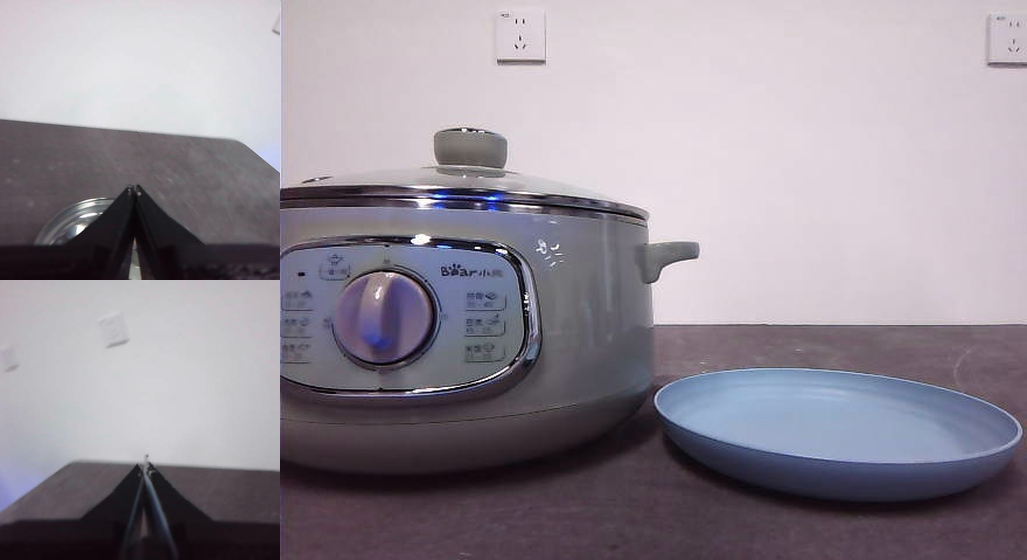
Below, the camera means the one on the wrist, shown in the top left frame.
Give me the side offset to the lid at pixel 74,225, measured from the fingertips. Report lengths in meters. Left 0.082 m
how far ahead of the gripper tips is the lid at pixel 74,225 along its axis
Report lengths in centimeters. About 18.9 cm
